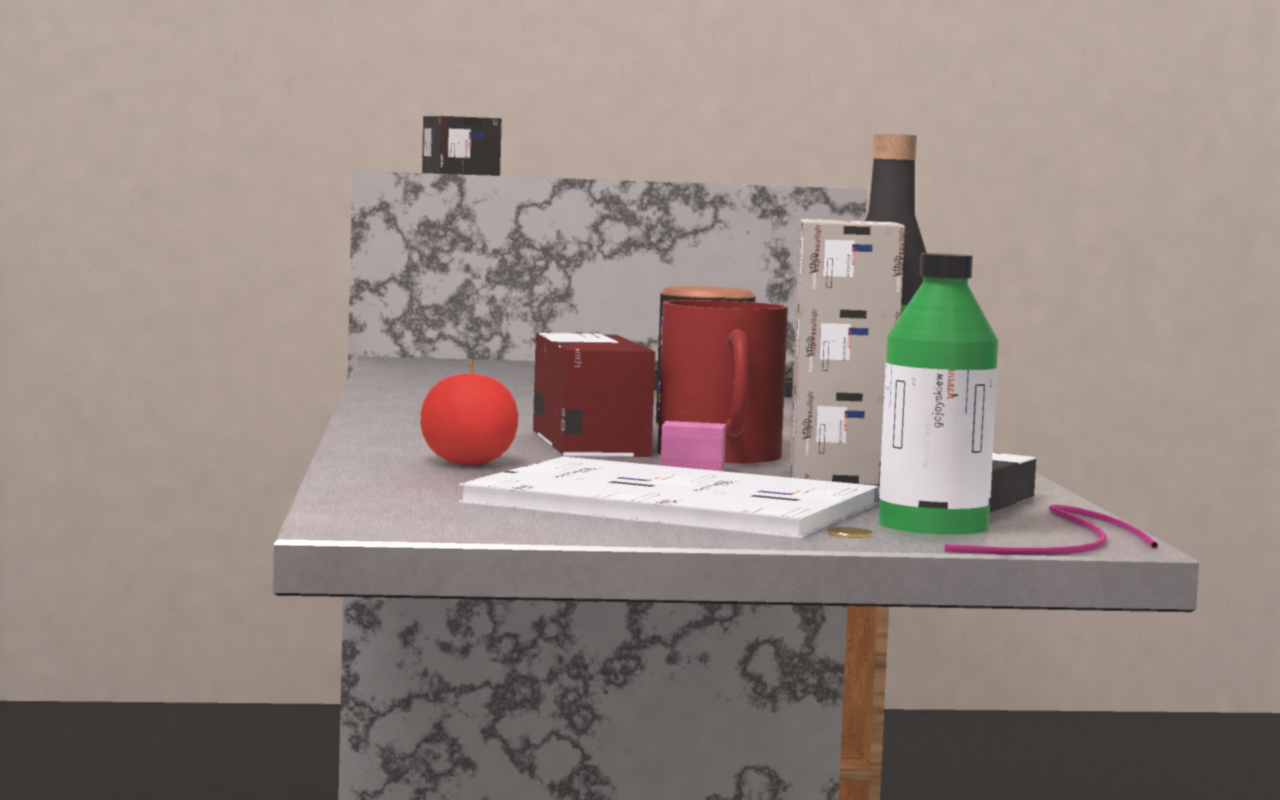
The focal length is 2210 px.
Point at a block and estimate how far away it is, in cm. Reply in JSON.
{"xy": [693, 445], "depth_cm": 145.9}
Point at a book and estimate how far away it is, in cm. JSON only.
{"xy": [674, 495], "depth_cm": 130.3}
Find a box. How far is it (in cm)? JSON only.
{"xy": [594, 394], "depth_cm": 154.0}
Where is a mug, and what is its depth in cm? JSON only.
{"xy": [726, 372], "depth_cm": 152.9}
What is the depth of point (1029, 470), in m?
1.411
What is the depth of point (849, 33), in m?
4.052
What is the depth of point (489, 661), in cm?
228.3
